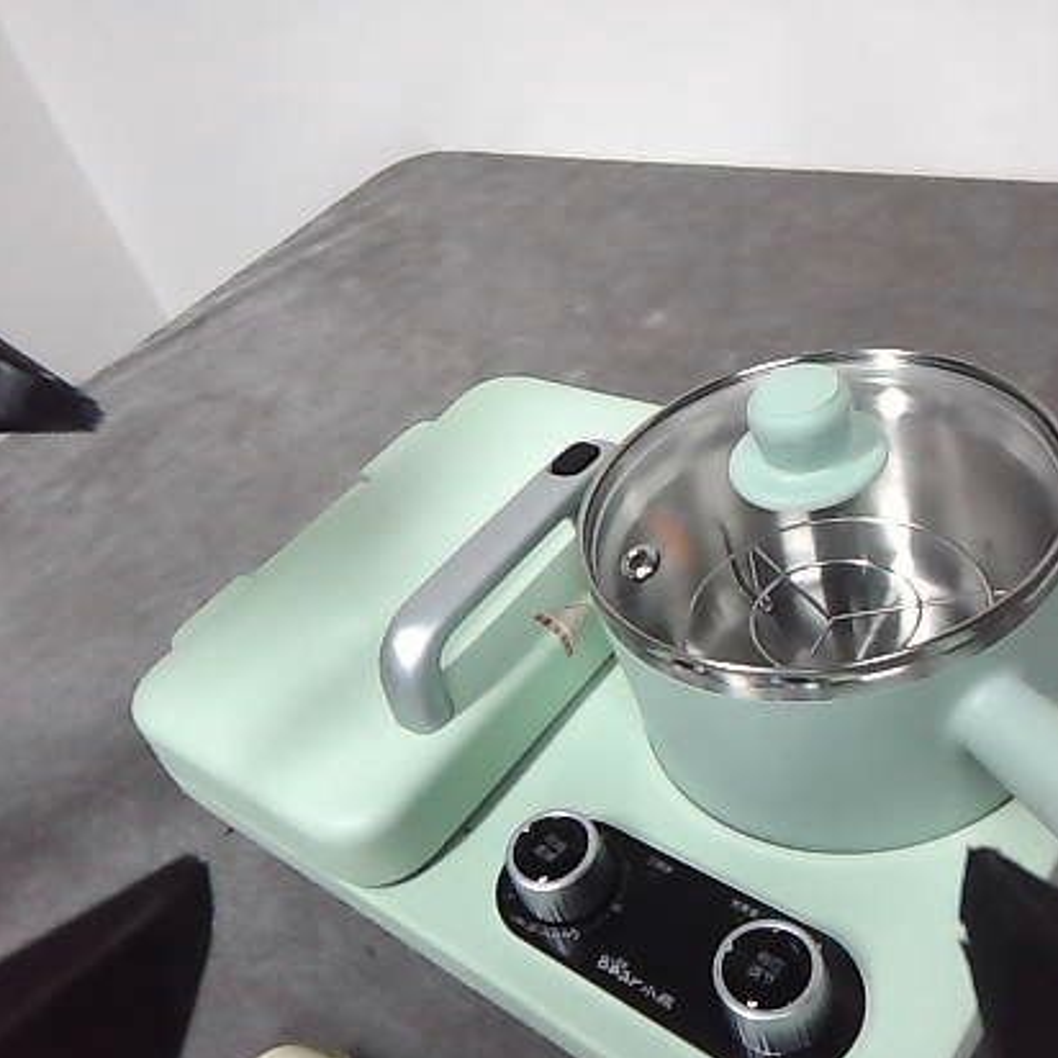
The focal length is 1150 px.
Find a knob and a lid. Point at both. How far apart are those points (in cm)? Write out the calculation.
Knob: pixel (561, 866), depth ≈ 38.2 cm
Lid: pixel (830, 520), depth ≈ 36.5 cm
Gap in the image plane ≈ 14.2 cm
Depth gap = 38.2 - 36.5 = 1.7 cm
Total distance = √(gap in the image plane² + depth gap²) = √(14.2² + 1.7²) = 14.3 cm
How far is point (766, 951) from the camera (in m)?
0.341
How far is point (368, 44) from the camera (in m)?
1.048
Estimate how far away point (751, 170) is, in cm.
86.9
